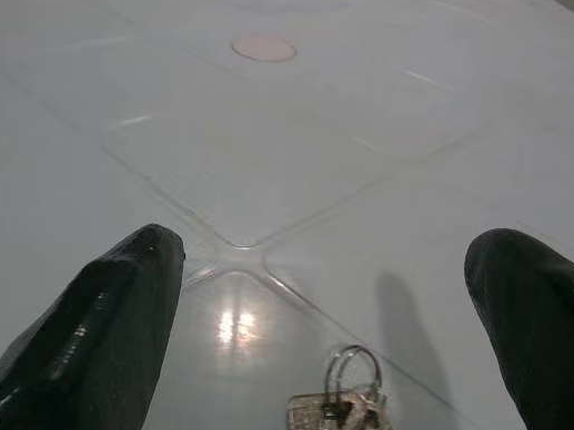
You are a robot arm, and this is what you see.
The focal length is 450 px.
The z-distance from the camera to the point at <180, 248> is 105 mm.
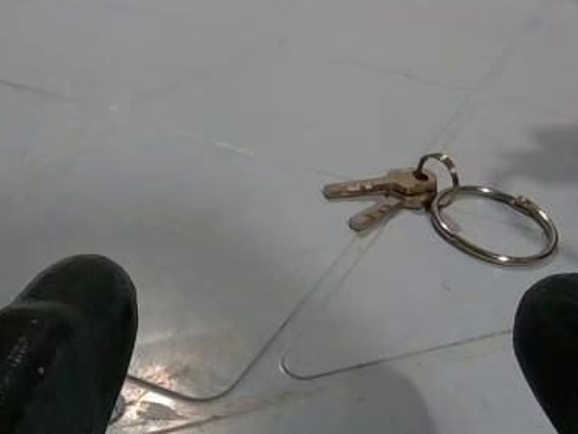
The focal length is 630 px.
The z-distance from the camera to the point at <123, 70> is 283 mm.
